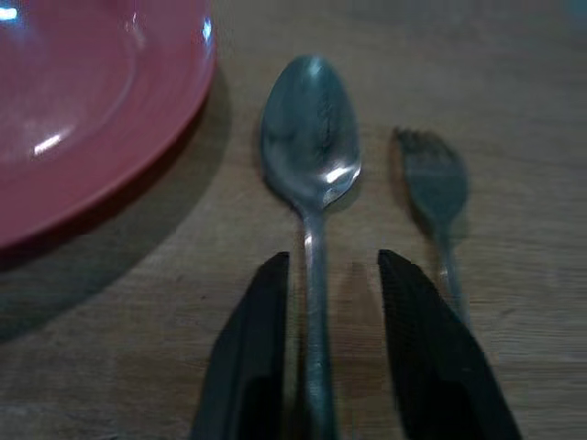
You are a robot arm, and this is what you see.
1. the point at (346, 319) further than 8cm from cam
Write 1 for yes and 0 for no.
1
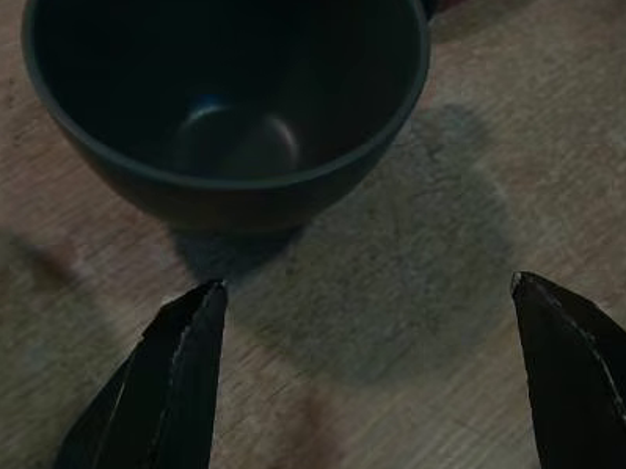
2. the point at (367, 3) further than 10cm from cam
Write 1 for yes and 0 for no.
1
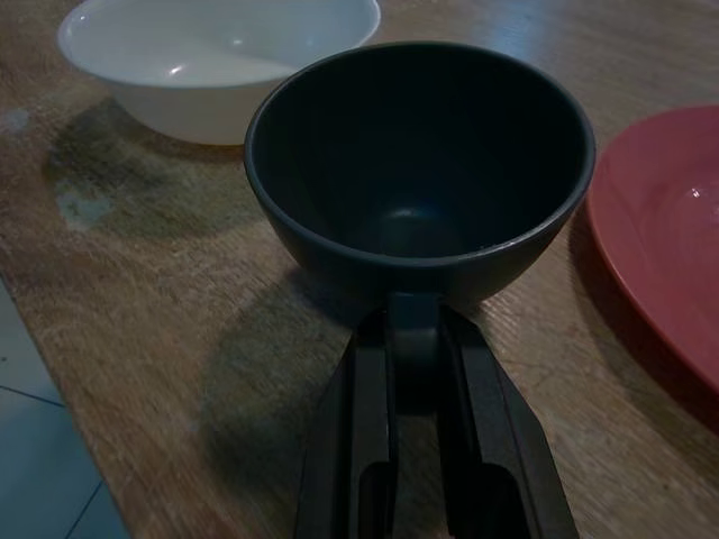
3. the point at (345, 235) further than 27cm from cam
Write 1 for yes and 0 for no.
0
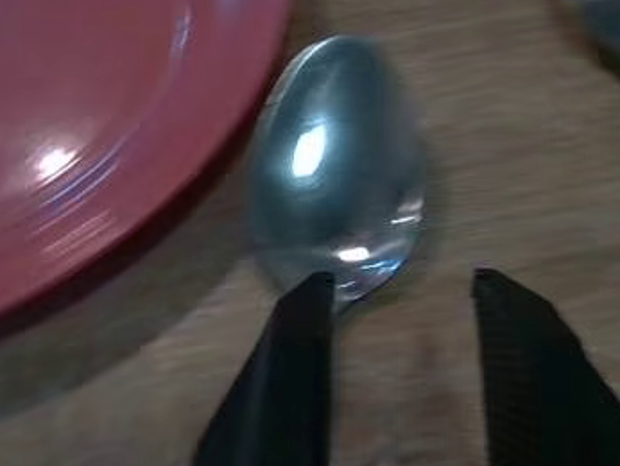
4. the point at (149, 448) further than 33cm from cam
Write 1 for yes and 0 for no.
0
